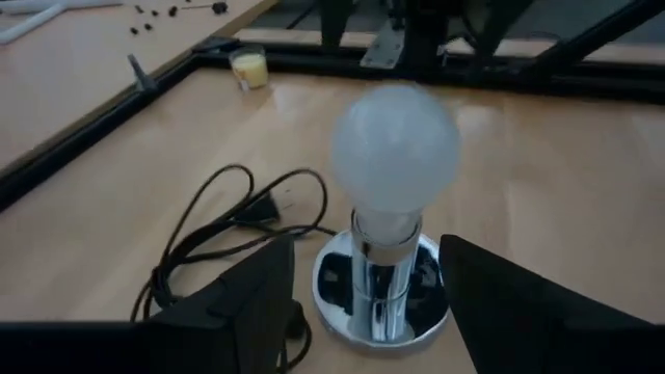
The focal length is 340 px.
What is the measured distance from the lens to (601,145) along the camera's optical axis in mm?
353

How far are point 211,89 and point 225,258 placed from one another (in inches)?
12.14

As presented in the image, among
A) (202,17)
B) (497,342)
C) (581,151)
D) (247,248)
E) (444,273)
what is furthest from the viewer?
(202,17)

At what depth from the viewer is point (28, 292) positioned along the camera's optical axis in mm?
274

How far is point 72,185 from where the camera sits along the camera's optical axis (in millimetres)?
361

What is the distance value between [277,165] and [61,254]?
21.3 cm

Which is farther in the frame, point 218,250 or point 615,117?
point 615,117

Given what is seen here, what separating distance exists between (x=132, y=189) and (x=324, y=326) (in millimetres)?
252

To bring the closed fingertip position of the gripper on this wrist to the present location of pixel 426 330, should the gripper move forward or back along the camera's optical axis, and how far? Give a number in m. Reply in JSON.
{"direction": "forward", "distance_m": 0.103}

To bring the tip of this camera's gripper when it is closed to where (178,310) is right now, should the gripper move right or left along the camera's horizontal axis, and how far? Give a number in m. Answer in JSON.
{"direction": "left", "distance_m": 0.038}

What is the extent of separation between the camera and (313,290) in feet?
0.787

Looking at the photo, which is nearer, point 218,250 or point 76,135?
point 218,250

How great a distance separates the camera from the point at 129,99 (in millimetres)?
453

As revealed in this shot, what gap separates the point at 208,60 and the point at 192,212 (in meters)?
0.332

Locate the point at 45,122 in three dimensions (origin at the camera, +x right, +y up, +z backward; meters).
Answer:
(-0.383, 0.091, -0.439)

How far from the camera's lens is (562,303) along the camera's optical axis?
6.3 cm

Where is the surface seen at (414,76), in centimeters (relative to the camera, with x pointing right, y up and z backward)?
(10.7, 15.6, -45.6)

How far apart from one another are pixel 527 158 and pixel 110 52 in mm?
710

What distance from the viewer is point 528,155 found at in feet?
1.140

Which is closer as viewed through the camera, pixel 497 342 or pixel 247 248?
pixel 497 342

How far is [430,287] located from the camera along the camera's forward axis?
0.755ft

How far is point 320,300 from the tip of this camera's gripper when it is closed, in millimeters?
137

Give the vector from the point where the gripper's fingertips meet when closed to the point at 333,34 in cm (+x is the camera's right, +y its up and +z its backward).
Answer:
(-1.2, 10.6, -7.7)

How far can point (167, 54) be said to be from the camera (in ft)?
1.942

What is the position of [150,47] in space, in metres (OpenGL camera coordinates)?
(-0.350, 0.271, -0.628)

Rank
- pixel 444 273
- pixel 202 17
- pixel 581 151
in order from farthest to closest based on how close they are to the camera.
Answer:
pixel 202 17
pixel 581 151
pixel 444 273

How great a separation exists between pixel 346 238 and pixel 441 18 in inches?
11.76
